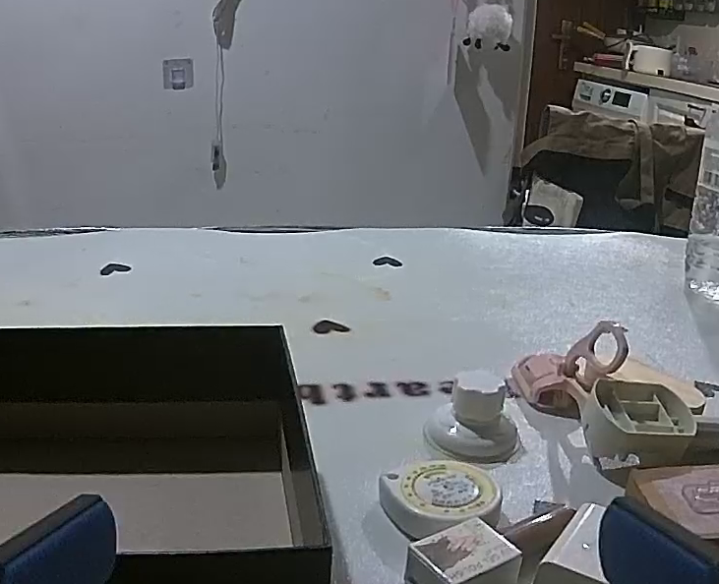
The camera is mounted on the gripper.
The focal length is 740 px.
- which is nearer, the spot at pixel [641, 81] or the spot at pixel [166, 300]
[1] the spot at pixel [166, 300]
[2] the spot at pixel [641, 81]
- [1]
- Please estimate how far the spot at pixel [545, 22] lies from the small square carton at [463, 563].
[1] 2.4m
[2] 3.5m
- [2]
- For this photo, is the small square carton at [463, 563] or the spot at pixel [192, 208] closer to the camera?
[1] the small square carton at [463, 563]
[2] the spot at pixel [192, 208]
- [1]
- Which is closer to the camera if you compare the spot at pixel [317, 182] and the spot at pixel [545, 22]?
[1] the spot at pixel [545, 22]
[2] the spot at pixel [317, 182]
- [2]
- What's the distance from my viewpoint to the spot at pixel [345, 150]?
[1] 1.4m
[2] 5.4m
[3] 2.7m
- [1]
